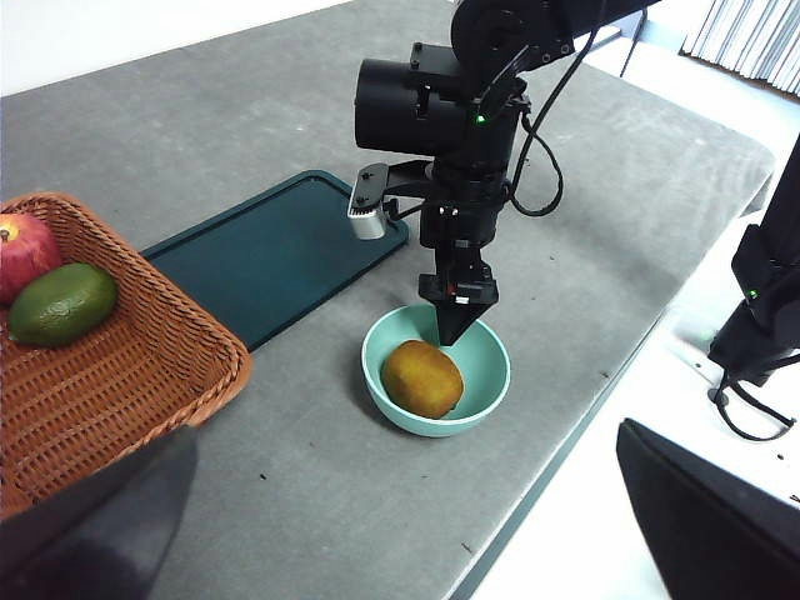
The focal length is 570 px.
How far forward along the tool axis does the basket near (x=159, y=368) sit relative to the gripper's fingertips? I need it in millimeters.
The basket near (x=159, y=368) is 314 mm ahead.
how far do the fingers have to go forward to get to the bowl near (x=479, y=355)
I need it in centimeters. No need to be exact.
About 34 cm.
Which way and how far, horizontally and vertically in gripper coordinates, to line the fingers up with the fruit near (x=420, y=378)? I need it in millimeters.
To line the gripper up with the fruit near (x=420, y=378) in its own frame, it should move 8 mm right and 147 mm down.
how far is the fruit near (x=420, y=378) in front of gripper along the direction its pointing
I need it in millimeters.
Estimated 302 mm.
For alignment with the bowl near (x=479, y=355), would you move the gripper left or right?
Right, as far as I can tell.
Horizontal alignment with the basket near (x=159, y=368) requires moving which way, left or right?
Left, that's it.
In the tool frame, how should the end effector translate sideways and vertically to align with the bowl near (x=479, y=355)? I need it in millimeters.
The alignment correction needed for the bowl near (x=479, y=355) in the gripper's frame is 59 mm right and 144 mm down.
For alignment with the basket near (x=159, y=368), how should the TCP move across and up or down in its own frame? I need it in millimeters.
Move the gripper 206 mm left and 144 mm down.
